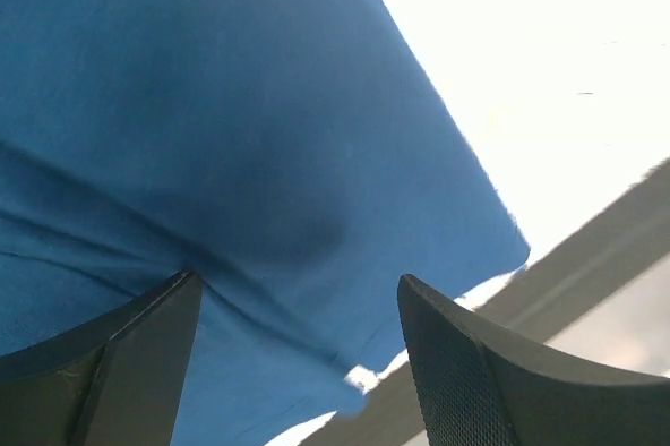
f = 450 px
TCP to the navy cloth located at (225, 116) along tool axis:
2.3 centimetres
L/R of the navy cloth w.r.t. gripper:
Left
